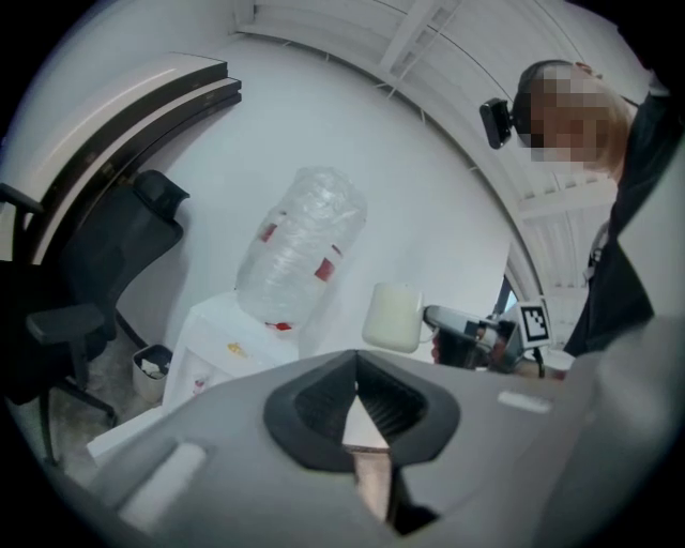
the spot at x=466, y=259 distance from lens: 113.6 centimeters
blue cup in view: N
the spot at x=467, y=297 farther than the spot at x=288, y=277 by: 74.7 centimeters
